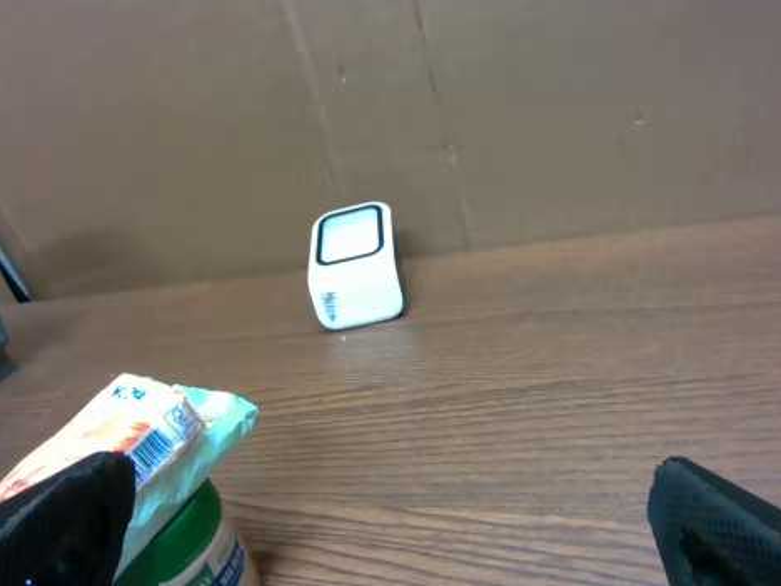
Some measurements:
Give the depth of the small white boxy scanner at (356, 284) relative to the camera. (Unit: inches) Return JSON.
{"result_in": 20.9}
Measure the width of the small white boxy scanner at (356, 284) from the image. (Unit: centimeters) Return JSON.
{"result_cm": 8.9}
